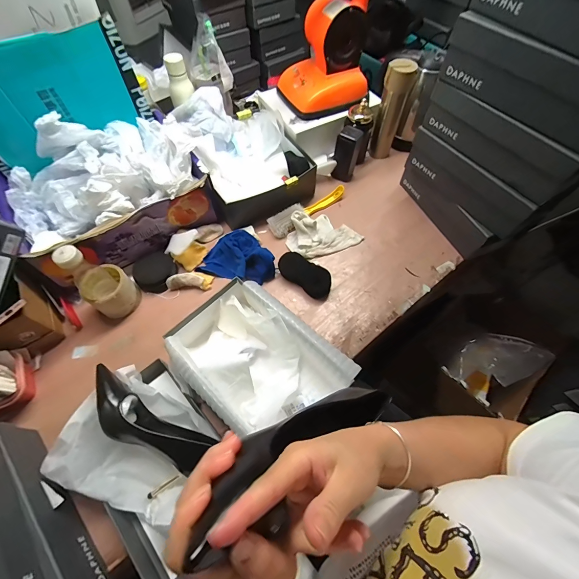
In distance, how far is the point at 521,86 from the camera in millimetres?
507

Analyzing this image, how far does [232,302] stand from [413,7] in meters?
1.096

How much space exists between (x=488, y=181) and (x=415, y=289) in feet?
0.837

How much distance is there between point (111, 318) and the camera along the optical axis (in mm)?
646

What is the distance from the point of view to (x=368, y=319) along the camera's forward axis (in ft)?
2.066

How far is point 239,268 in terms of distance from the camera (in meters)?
0.683

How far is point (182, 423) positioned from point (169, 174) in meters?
0.484

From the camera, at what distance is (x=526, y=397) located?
0.797 metres

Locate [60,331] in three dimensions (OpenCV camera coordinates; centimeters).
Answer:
(-47.6, 8.8, 61.4)

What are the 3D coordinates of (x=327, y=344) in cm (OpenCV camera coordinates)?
(6.7, 9.7, 52.4)

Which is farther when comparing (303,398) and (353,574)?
(303,398)

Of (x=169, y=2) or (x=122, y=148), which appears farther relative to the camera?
(x=169, y=2)

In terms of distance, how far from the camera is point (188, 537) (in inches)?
7.11

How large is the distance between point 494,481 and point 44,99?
0.948 m

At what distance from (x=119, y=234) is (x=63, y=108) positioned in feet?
0.978

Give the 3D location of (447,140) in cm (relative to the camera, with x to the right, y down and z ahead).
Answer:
(33.1, -31.1, 61.9)

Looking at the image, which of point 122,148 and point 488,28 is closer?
point 488,28

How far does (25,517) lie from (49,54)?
0.791 meters

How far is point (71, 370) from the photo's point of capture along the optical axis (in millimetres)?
597

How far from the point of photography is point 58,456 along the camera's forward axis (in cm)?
45.8

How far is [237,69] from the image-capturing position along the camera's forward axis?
972mm

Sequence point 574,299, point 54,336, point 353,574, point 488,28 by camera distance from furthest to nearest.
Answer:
point 574,299
point 54,336
point 488,28
point 353,574

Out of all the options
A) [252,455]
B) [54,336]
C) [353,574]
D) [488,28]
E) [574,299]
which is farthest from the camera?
[574,299]
